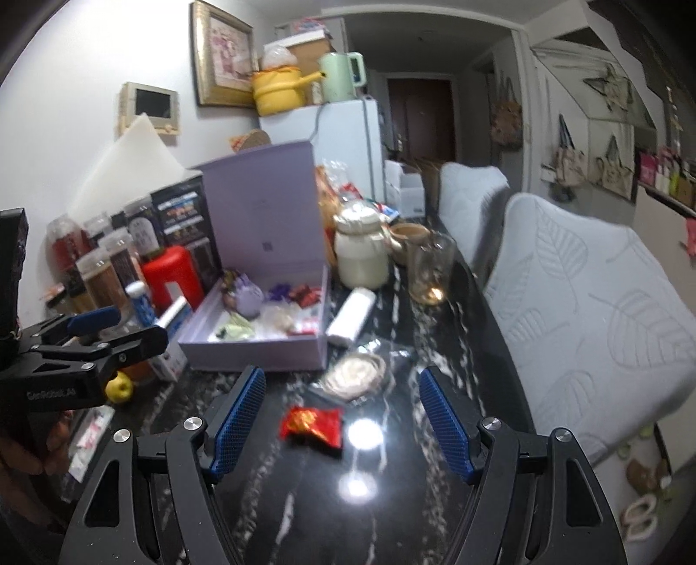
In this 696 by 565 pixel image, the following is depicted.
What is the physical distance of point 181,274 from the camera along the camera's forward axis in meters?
0.412

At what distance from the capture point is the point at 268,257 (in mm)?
511

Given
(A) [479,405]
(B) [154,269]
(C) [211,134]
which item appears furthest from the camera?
(C) [211,134]

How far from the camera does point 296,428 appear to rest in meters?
0.256

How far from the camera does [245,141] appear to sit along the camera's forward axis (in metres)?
0.630

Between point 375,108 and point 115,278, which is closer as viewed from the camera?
point 115,278

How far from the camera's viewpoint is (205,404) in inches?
12.45

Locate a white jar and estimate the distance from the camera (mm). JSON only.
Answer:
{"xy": [361, 257], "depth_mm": 463}

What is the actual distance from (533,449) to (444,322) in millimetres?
368

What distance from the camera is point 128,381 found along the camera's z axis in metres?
0.310

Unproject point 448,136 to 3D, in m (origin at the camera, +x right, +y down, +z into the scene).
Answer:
(1.501, -2.275, 3.106)

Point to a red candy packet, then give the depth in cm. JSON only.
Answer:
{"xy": [312, 424], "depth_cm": 25.5}

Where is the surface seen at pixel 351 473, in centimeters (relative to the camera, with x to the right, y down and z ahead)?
(0.9, 18.1, 23.2)

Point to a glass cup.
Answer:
[429,270]

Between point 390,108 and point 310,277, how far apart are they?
12.148 feet

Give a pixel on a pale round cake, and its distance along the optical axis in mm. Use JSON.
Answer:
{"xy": [357, 372], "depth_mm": 325}

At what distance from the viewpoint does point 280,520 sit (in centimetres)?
18.9

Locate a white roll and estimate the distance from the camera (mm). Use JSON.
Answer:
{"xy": [353, 315], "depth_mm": 425}

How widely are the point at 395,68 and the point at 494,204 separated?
11.678ft

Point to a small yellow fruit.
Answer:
(118, 388)

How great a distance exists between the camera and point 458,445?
7.1cm

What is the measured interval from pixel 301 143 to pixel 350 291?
292 mm

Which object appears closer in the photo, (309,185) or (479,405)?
(479,405)
